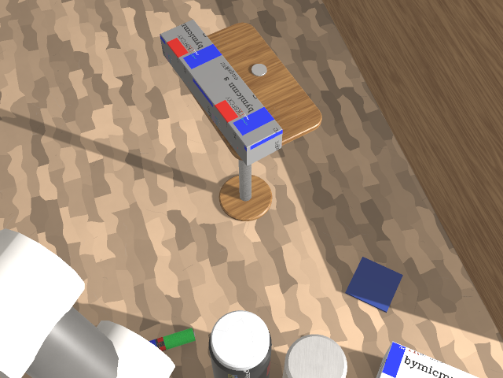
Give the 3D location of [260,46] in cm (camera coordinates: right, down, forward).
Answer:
(1.1, -17.9, 83.4)

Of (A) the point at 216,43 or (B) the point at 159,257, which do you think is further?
(B) the point at 159,257

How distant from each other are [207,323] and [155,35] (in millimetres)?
556

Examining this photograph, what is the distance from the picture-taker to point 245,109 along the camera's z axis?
735 mm

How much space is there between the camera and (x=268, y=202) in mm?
1017

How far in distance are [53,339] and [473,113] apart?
2.927ft

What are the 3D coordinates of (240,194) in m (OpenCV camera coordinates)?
(-0.016, 0.009, 1.009)

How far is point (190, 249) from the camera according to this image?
38.79 inches

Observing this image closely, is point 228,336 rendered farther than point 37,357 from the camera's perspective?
Yes

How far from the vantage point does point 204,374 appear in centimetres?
88.9

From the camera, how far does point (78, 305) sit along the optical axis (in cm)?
94.0

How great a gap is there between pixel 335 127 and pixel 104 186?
38.6 centimetres

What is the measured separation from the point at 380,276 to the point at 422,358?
6.20 inches

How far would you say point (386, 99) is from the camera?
5.307 feet

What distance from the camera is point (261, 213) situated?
3.307 feet

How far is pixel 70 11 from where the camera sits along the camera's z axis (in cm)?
124.0

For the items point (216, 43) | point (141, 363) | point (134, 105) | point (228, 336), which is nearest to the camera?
point (141, 363)
